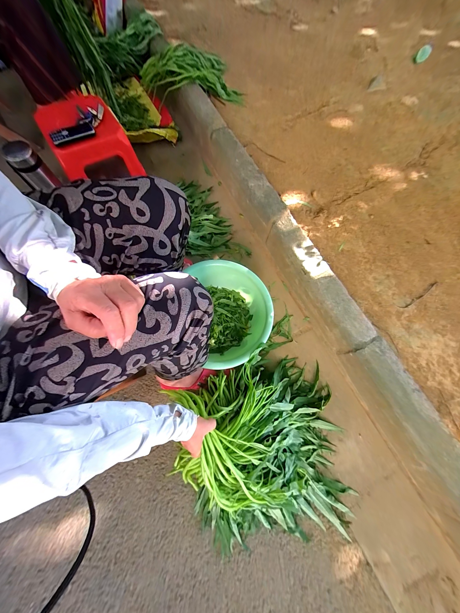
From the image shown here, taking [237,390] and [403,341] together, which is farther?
[403,341]

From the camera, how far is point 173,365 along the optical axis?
370 millimetres

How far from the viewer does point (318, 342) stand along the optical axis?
2.396ft

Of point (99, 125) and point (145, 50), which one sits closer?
point (99, 125)

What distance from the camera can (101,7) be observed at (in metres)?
1.020

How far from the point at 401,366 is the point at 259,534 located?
61.7 centimetres

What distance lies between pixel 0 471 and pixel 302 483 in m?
0.633

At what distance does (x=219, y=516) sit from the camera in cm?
55.4

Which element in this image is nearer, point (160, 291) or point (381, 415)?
point (160, 291)

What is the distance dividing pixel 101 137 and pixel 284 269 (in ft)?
2.429

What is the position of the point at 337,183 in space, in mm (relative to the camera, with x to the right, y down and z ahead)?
(463, -533, 864)

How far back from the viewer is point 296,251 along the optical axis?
2.247ft

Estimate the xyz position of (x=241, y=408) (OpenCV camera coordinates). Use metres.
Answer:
(0.032, 0.277, 0.544)

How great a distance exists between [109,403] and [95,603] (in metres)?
0.617

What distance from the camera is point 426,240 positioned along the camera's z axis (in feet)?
2.654

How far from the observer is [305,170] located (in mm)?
879

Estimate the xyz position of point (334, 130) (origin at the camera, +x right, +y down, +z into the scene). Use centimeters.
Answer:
(48.7, -82.5, 93.6)

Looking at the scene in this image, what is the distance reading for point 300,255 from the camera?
2.245 feet

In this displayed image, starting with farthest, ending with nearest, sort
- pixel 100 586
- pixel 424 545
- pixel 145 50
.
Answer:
pixel 145 50
pixel 424 545
pixel 100 586

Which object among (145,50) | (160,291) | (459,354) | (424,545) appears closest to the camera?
(160,291)

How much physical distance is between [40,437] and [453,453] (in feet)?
2.870

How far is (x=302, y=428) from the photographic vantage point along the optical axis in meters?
0.621

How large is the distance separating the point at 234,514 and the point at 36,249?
75.7 centimetres
